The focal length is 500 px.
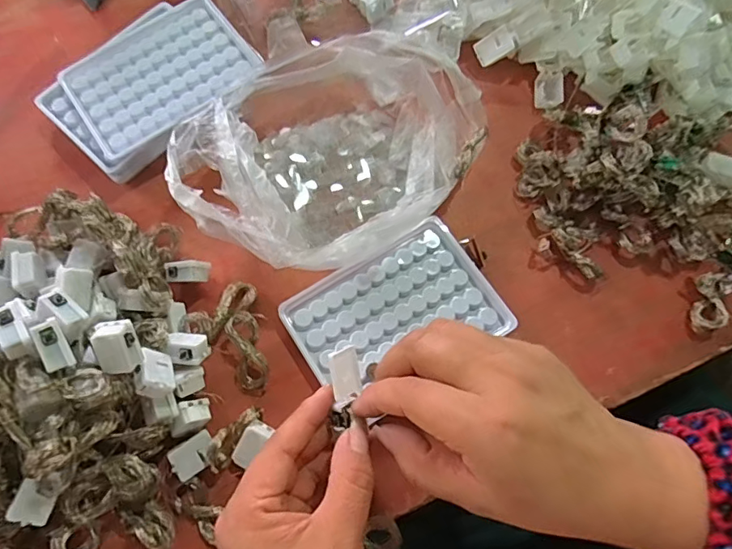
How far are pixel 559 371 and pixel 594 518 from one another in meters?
0.064

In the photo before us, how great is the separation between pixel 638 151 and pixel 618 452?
21.1 cm

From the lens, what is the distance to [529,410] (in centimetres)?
22.0

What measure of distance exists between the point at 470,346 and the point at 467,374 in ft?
0.049

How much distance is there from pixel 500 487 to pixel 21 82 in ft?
1.457

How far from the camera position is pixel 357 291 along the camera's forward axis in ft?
1.108

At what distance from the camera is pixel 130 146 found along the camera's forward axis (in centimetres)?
34.0

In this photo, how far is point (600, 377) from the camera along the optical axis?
343 millimetres

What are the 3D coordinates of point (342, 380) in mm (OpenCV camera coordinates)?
(-13, 57, 268)

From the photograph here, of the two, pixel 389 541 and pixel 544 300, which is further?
pixel 544 300

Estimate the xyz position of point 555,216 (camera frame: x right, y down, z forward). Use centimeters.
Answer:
(13.4, -4.1, 36.9)

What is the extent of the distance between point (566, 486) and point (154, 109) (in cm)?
34.0

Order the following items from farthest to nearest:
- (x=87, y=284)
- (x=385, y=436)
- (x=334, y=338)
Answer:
(x=334, y=338)
(x=87, y=284)
(x=385, y=436)

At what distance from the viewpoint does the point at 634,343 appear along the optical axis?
351 mm

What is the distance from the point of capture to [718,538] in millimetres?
224

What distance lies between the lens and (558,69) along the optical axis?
1.330 feet

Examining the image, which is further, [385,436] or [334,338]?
[334,338]

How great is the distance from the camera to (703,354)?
35.1 centimetres

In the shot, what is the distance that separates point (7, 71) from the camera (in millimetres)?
380

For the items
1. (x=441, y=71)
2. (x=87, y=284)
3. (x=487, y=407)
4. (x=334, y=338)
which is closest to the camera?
(x=487, y=407)

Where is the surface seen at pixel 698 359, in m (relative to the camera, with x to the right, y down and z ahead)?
(0.218, 0.056, 0.352)

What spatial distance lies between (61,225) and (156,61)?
141 millimetres

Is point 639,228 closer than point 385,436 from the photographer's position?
No
